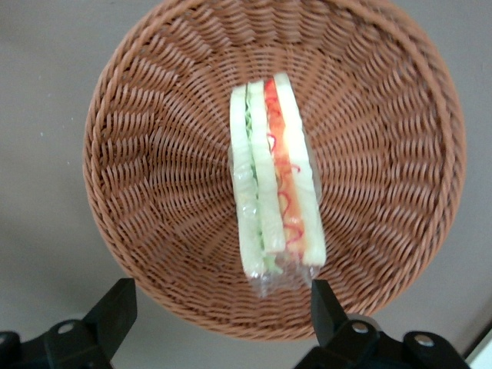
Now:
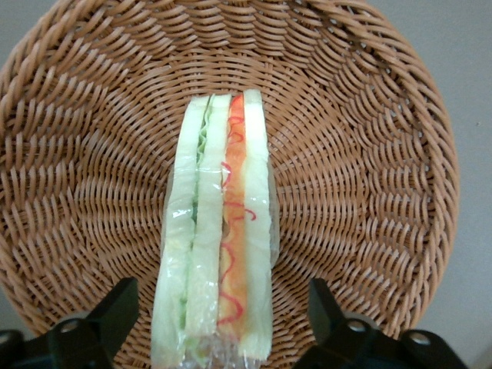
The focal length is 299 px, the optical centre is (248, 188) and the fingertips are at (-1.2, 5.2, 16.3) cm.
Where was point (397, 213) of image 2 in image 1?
[415, 156]
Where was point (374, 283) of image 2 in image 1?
[403, 217]
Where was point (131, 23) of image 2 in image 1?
[178, 39]
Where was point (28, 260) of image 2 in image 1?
[128, 234]
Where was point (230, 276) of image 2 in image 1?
[289, 211]
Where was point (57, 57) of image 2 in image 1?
[129, 75]
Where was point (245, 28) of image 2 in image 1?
[267, 24]
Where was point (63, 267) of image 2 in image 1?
[151, 238]
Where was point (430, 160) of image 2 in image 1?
[436, 107]
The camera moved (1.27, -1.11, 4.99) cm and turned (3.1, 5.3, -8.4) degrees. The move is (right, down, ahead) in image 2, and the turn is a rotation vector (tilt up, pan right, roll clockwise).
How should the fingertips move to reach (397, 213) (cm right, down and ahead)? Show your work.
In image 1: (415, 156)
Lens distortion: small
Corrected for the turn = (415, 156) rotated by (-3.1, -5.3, 8.4) degrees = (382, 195)
Disparity in y = 195 − 213 = -18 px
Pixels from centre = 195 − 188 = 7 px
Depth = (focal length × move down − pixels from centre × move ahead) / disparity = (299 × (-1.11) − 7 × 4.99) / (-18) = (-331.89 − 34.93) / (-18) = -366.82 / (-18) = 20.4 cm
Right of the camera = (x − centre x) × depth / focal length = (397 − 248) × 20.4 / 299 = 10.2 cm
Down from the camera = (y − centre y) × depth / focal length = (213 − 188) × 20.4 / 299 = 1.7 cm
From the fingertips = (right, down, depth) − fingertips = (10.2, 1.7, 20.4) − (-1.2, 5.2, 16.3) = (11.4, -3.5, 4.1) cm
Would closing now pinch that exact spot? no
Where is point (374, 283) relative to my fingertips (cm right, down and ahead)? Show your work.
In image 1: (403, 217)
Lens distortion: small
Corrected for the turn = (403, 217) rotated by (-3.1, -5.3, 8.4) degrees = (364, 252)
Disparity in y = 252 − 283 = -31 px
Pixels from centre = 252 − 188 = 64 px
Depth = (focal length × move down − pixels from centre × move ahead) / disparity = (299 × (-1.11) − 64 × 4.99) / (-31) = (-331.89 − 319.36) / (-31) = -651.25 / (-31) = 21.0 cm
Right of the camera ≈ 9.0 cm
Down from the camera ≈ 6.7 cm
From the fingertips = (right, down, depth) − fingertips = (9.0, 6.7, 21.0) − (-1.2, 5.2, 16.3) = (10.2, 1.5, 4.7) cm
Would closing now pinch that exact spot? no
